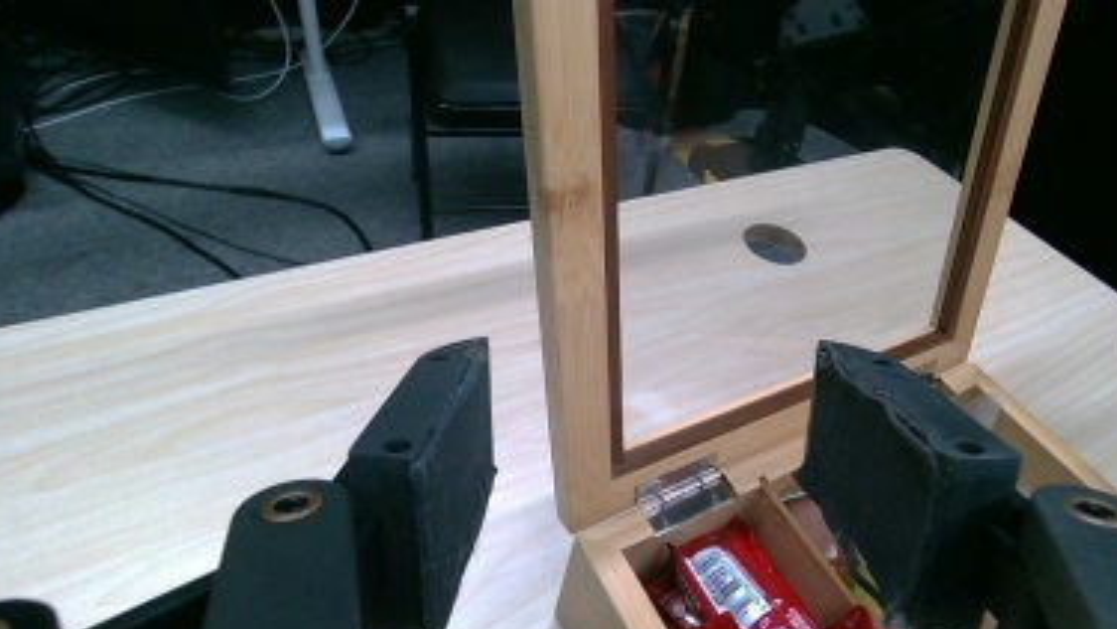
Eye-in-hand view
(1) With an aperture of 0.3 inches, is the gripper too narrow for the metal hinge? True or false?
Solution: True
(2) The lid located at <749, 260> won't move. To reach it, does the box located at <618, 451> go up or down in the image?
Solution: Up
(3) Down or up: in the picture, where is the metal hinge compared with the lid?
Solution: Down
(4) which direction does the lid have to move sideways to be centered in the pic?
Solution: Left
